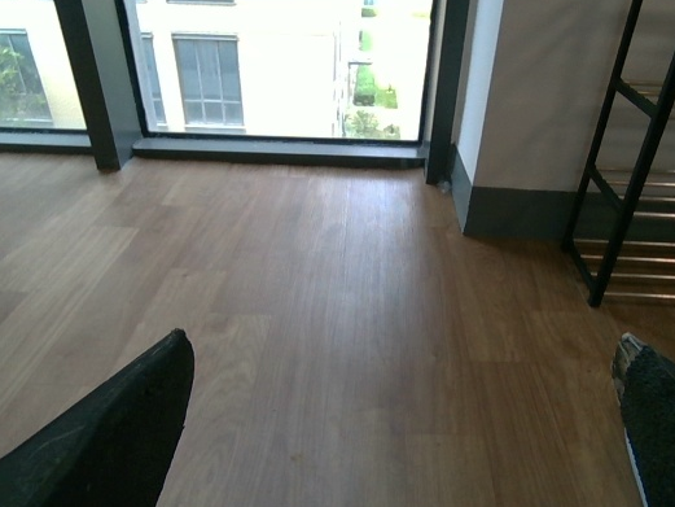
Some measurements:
the point at (470, 51) distance from viewpoint (metres): 1.11
the point at (564, 214) distance from viewpoint (metres): 1.04
the point at (613, 324) distance from viewpoint (metres): 0.83
the point at (7, 21) distance from viewpoint (metres): 1.42
the point at (423, 173) distance from viewpoint (metres): 1.34
the point at (434, 3) distance from viewpoint (metres): 1.29
line length the point at (470, 51) to the point at (434, 3) (metres): 0.27
the point at (564, 214) / the point at (90, 95) distance (metres): 1.18
